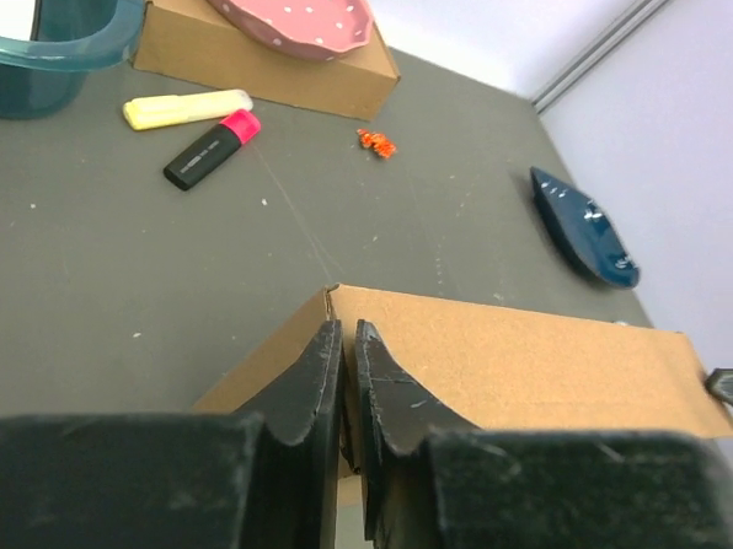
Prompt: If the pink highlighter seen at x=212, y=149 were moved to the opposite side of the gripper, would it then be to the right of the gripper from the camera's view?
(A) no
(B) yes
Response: (B) yes

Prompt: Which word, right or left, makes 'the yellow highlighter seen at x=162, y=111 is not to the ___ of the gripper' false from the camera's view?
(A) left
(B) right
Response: (A) left

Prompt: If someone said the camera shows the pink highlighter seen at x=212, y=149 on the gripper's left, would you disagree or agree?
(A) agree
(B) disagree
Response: (A) agree

